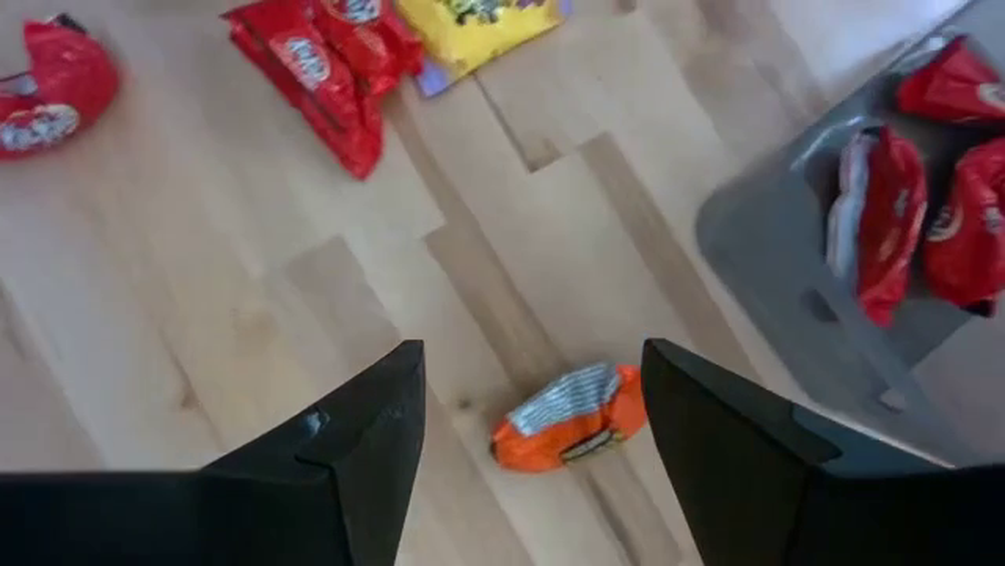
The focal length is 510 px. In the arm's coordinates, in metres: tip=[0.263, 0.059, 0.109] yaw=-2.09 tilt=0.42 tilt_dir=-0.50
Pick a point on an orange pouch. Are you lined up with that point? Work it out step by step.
Orange pouch: at (584, 415)
Spot straight below the gripper: (524, 338)
Offset right in the image ~ 0.025 m
Offset up in the image ~ -0.031 m
Image right, in the arm's axes = (cos(yaw), sin(yaw)) = (cos(-2.09), sin(-2.09)) = (-0.496, -0.868)
Image up, in the arm's axes = (-sin(yaw), cos(yaw)) = (0.868, -0.496)
Move = offset right * image right + offset up * image up = 0.025 * (-0.496, -0.868) + (-0.031) * (0.868, -0.496) = (-0.039, -0.006) m
New position = tip + move = (0.263, 0.059) + (-0.039, -0.006) = (0.224, 0.053) m
Distance to move = sqrt((-0.039)**2 + (-0.006)**2) = 0.039 m
Lined up (within 0.02 m)? 0.039 >= 0.02, so no
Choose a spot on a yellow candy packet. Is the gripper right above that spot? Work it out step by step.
Yellow candy packet: at (468, 30)
Spot straight below the gripper: (524, 338)
Offset right in the image ~ -0.025 m
Offset up in the image ~ 0.135 m
Image right, in the arm's axes = (cos(yaw), sin(yaw)) = (cos(-2.09), sin(-2.09)) = (-0.496, -0.868)
Image up, in the arm's axes = (-sin(yaw), cos(yaw)) = (0.868, -0.496)
Move = offset right * image right + offset up * image up = -0.025 * (-0.496, -0.868) + 0.135 * (0.868, -0.496) = (0.130, -0.045) m
New position = tip + move = (0.263, 0.059) + (0.130, -0.045) = (0.393, 0.014) m
Distance to move = sqrt(0.130**2 + (-0.045)**2) = 0.138 m
Lined up (within 0.02 m)? 0.138 >= 0.02, so no
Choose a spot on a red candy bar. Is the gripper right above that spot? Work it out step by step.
Red candy bar: at (964, 242)
Spot straight below the gripper: (524, 338)
Offset right in the image ~ 0.191 m
Offset up in the image ~ 0.043 m
Image right, in the arm's axes = (cos(yaw), sin(yaw)) = (cos(-2.09), sin(-2.09)) = (-0.496, -0.868)
Image up, in the arm's axes = (-sin(yaw), cos(yaw)) = (0.868, -0.496)
Move = offset right * image right + offset up * image up = 0.191 * (-0.496, -0.868) + 0.043 * (0.868, -0.496) = (-0.057, -0.187) m
New position = tip + move = (0.263, 0.059) + (-0.057, -0.187) = (0.206, -0.128) m
Distance to move = sqrt((-0.057)**2 + (-0.187)**2) = 0.195 m
Lined up (within 0.02 m)? 0.195 >= 0.02, so no
